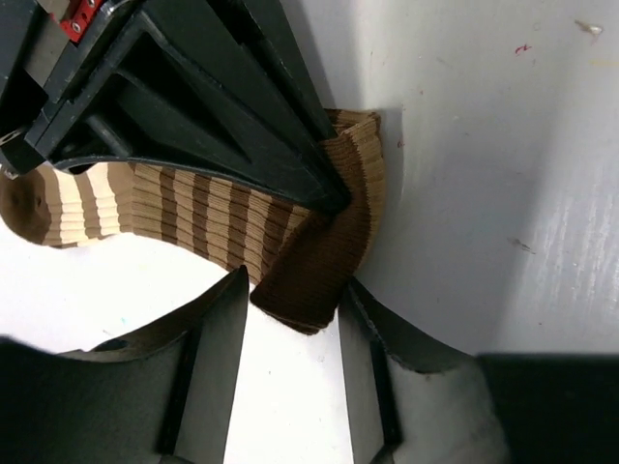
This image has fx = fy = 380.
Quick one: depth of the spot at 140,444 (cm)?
Around 6.2 centimeters.
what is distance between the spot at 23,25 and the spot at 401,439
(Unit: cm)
Around 12.4 centimeters.
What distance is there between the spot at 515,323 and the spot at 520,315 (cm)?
Around 0.3 centimeters.
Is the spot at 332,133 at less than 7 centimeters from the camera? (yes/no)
No.
